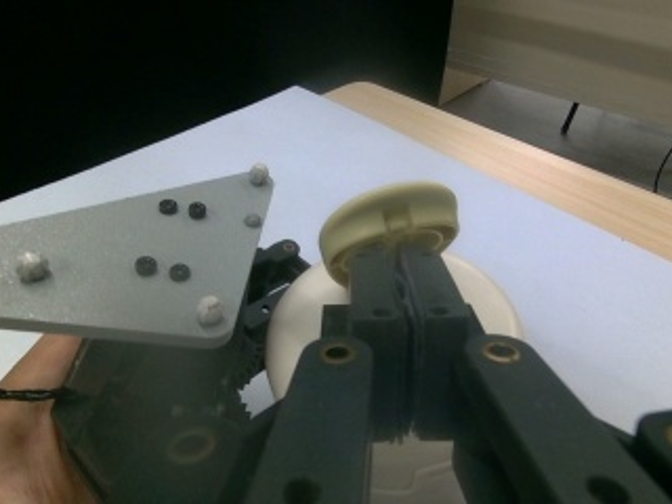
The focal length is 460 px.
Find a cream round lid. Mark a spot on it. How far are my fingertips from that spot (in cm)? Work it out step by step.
Where the fingertips would meet: at (385, 278), depth ≈ 11.2 cm
Cream round lid: at (389, 215), depth ≈ 10.1 cm
Forward = object depth − fingertip depth = 10.1 − 11.2 = -1.1 cm
Right of the fingertips ≈ 0.0 cm
Down from the fingertips ≈ -1.5 cm
Straight-line distance = √(forward² + right² + down²) = √((-1.1)² + 0.0² + (-1.5)²) = 1.9 cm
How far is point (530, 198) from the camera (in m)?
0.358
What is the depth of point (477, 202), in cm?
35.8
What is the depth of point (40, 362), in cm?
14.2
